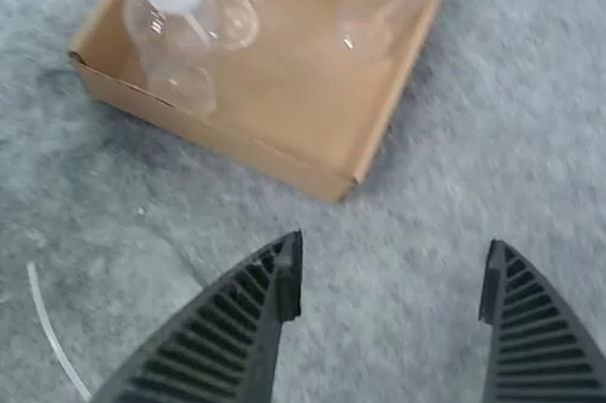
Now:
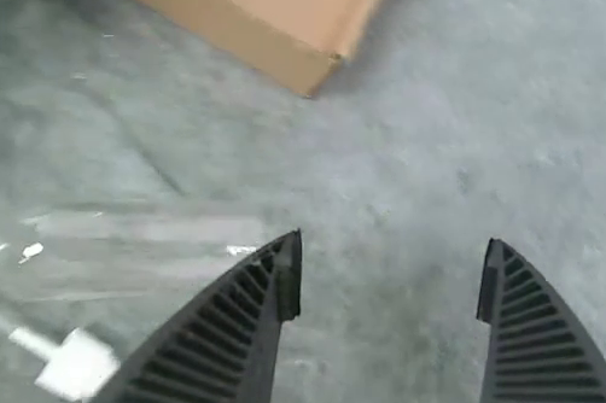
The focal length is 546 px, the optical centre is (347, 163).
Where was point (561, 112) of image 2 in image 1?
[583, 189]
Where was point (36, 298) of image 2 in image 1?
out of view
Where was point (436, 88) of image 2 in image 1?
[454, 181]
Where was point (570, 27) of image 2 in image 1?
[585, 103]
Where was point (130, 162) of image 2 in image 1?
[186, 280]
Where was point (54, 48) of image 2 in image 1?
[120, 190]
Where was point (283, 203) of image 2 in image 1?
[319, 305]
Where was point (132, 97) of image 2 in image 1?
[184, 223]
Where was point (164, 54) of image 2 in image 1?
[209, 182]
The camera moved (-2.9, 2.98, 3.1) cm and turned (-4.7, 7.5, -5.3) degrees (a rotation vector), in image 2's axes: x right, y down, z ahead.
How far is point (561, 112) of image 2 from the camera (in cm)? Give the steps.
Same point in image 1: (583, 189)
Lens distortion: small
With the camera's turn undone = (583, 189) rotated by (4.7, -7.5, 5.3) degrees = (501, 161)
Disparity in x = 501 - 561 = -60 px
Pixels from centre = 501 - 347 = 154 px
Depth = (focal length × move right - pixels from centre × move ahead) / disparity = (546 × (-2.9) - 154 × 3.1) / (-60) = (-1583.4 - 477.4) / (-60) = -2060.8 / (-60) = 34.3 cm
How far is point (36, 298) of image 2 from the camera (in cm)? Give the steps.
Same point in image 1: out of view, so can't triangulate
Estimated depth ≈ 22.6 cm
